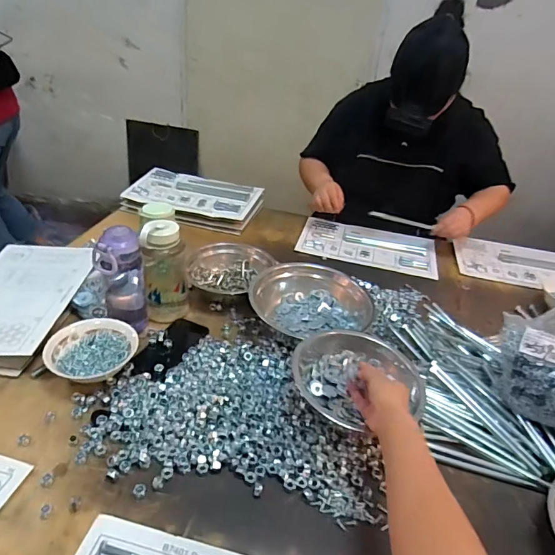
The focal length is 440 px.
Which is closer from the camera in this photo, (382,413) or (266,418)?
(382,413)

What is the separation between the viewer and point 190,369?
2.527 feet

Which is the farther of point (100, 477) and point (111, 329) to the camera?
point (111, 329)

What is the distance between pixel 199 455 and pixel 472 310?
27.56 inches

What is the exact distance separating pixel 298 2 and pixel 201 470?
2.213 metres

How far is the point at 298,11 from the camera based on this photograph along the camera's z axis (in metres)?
2.164

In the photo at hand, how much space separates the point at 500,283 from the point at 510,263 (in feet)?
0.563

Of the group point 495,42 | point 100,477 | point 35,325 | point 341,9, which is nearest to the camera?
point 100,477

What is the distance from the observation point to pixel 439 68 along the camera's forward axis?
3.401ft

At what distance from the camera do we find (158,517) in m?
0.575

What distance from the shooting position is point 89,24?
2.085 m

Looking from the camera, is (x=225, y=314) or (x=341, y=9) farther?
(x=341, y=9)

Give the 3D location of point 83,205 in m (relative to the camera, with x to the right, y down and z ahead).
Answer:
(-1.121, -0.413, 2.556)

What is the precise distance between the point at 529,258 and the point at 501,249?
0.254ft

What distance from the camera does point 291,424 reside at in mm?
681

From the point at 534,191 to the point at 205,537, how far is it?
181.7 centimetres

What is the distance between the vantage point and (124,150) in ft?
7.749

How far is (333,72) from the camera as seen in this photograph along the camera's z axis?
231.6cm

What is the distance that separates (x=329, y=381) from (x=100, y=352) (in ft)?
1.347

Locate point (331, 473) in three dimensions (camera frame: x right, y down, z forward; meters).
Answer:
(0.078, 0.284, 0.641)

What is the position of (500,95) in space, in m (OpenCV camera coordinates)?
(0.903, -0.739, 1.794)

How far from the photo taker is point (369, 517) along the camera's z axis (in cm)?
59.6

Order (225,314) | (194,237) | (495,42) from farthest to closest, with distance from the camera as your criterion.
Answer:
(495,42) → (194,237) → (225,314)
